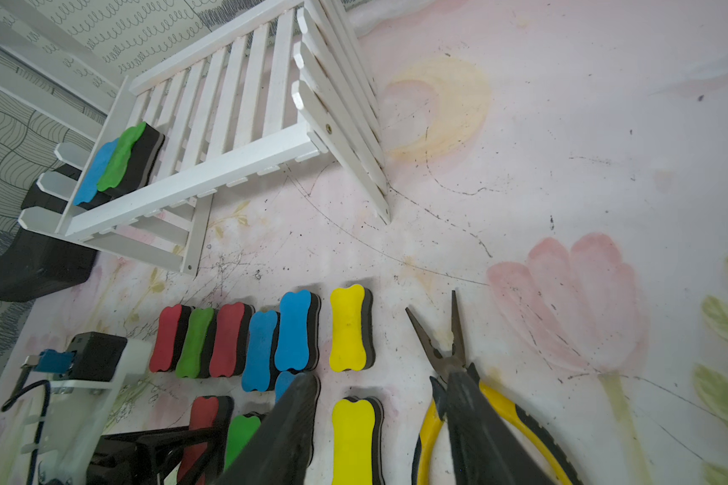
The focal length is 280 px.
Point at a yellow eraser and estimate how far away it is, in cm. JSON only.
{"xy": [353, 439], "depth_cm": 22.5}
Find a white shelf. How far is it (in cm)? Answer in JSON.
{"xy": [203, 172], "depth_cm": 22.0}
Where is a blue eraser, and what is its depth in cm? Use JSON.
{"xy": [90, 176], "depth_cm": 27.8}
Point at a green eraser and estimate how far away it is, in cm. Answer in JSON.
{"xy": [120, 159], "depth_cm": 26.3}
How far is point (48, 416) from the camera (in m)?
0.189
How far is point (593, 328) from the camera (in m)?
0.211
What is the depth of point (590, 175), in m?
0.252
